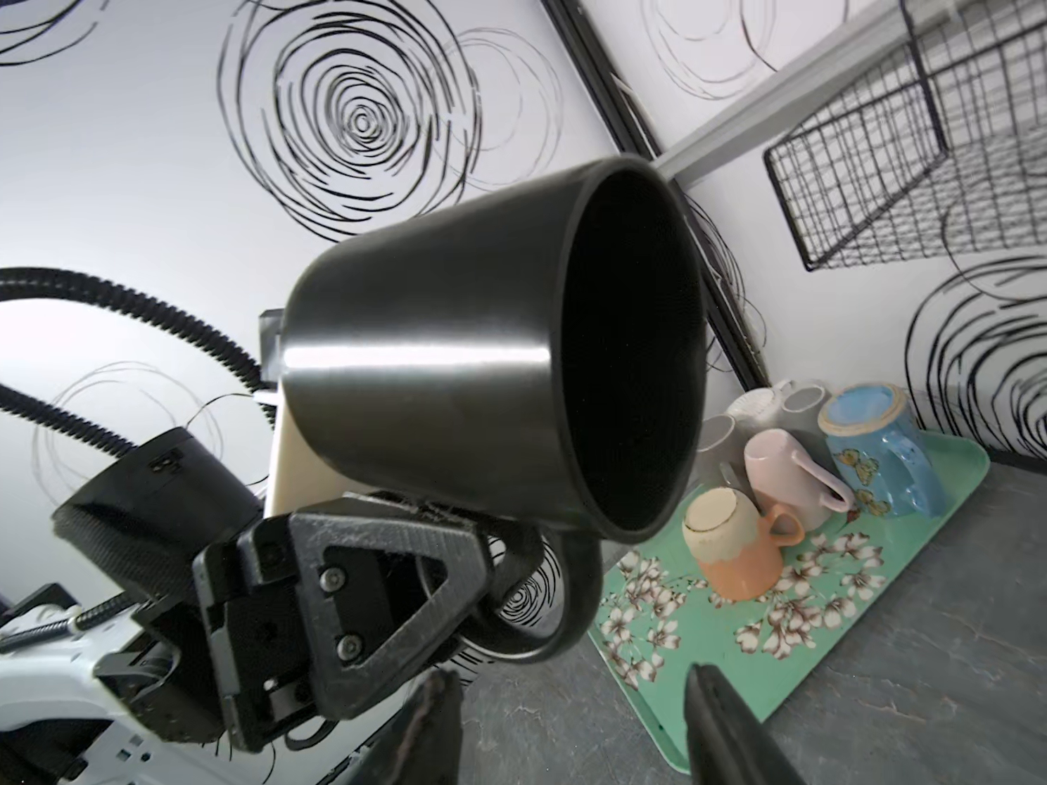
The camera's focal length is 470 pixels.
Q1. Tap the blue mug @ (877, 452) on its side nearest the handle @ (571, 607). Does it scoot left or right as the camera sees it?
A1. Right

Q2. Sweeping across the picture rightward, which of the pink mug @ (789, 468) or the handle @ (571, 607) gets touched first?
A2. The handle

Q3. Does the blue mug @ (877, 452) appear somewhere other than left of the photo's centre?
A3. Yes

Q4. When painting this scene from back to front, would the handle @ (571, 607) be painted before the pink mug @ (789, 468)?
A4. No

